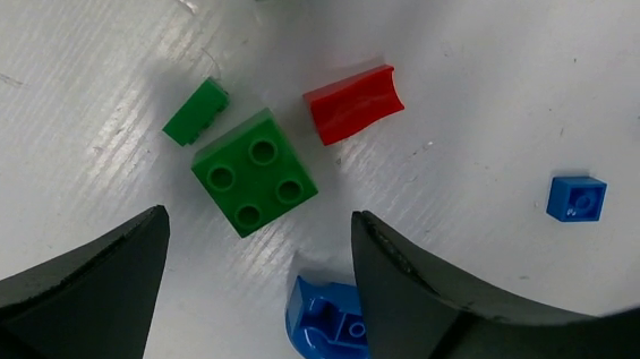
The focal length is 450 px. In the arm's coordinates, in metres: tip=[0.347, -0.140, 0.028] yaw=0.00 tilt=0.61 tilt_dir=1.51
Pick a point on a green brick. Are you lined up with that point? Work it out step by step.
Green brick: pixel (254, 171)
Going straight down, the gripper lands at: (258, 218)
Gap right in the image: about -0.001 m
Gap up in the image: about 0.017 m
Image right, in the arm's axes = (cos(yaw), sin(yaw)) = (cos(0.00), sin(0.00)) = (1.000, 0.000)
Image up, in the arm's axes = (-sin(yaw), cos(yaw)) = (0.000, 1.000)
Move = gap right * image right + gap up * image up = -0.001 * (1.000, 0.000) + 0.017 * (0.000, 1.000) = (-0.001, 0.017) m
Target = tip + move = (0.347, -0.140) + (-0.001, 0.017) = (0.346, -0.123) m
Length of the move = sqrt((-0.001)^2 + 0.017^2) = 0.017 m
Lined up (within 0.02 m)? 0.017 < 0.02, so yes
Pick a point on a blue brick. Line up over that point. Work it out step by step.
Blue brick: pixel (577, 198)
Going straight down, the gripper lands at: (258, 218)
Gap right in the image: about 0.124 m
Gap up in the image: about 0.001 m
Image right, in the arm's axes = (cos(yaw), sin(yaw)) = (cos(0.00), sin(0.00)) = (1.000, 0.000)
Image up, in the arm's axes = (-sin(yaw), cos(yaw)) = (0.000, 1.000)
Move = gap right * image right + gap up * image up = 0.124 * (1.000, 0.000) + 0.001 * (0.000, 1.000) = (0.124, 0.001) m
Target = tip + move = (0.347, -0.140) + (0.124, 0.001) = (0.471, -0.139) m
Length of the move = sqrt(0.124^2 + 0.001^2) = 0.124 m
Lined up before moving (within 0.02 m)? 0.124 >= 0.02, so no
